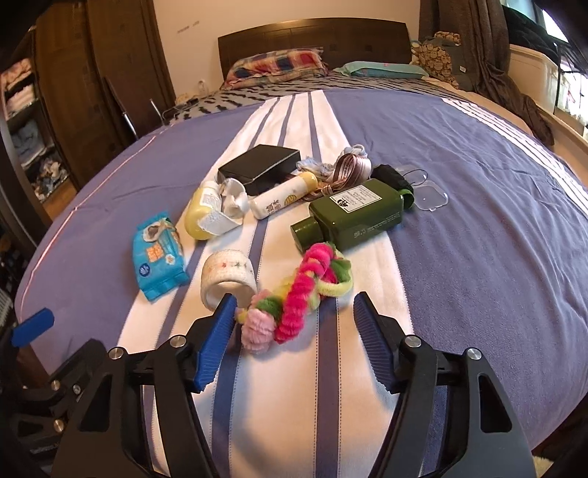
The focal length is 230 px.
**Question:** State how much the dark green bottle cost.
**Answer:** Can't tell from the photo.

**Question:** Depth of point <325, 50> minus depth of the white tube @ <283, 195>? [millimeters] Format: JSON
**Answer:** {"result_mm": 1011}

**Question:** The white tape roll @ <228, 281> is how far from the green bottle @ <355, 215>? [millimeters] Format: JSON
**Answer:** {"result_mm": 89}

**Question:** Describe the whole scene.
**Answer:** A gripper with two black fingers reaches over a bed with a purple-grey and white striped cover. An assortment of small items lies on the bed, including a bottle, a black box, a roll of tape and a colourful braided toy. Pillows and a dark headboard are at the far end, with an open wardrobe to the left and curtains to the right.

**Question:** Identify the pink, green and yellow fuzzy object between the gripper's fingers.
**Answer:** It looks like a braided rope toy.

